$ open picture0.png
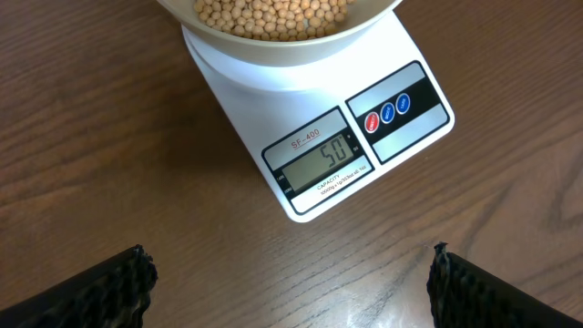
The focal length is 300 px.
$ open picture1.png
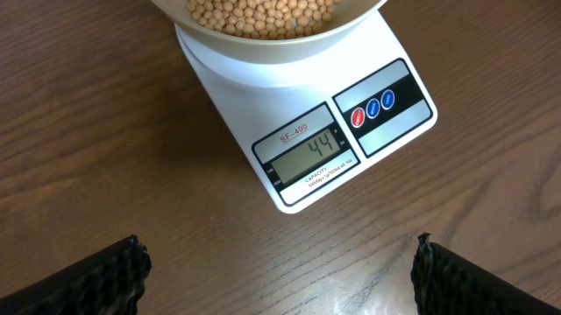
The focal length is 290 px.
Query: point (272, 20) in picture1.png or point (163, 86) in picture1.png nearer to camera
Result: point (272, 20) in picture1.png
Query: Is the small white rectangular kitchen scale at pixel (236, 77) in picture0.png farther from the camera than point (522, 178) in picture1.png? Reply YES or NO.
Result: NO
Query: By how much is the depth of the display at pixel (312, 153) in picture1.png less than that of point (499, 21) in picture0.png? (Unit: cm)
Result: 4.1 cm
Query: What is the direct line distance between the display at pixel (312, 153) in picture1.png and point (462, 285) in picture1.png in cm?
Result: 14.8 cm
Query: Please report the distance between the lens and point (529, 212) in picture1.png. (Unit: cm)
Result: 23.9 cm
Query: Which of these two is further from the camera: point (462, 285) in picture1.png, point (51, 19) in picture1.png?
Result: point (51, 19) in picture1.png
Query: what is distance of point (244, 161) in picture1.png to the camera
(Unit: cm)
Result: 23.1 cm
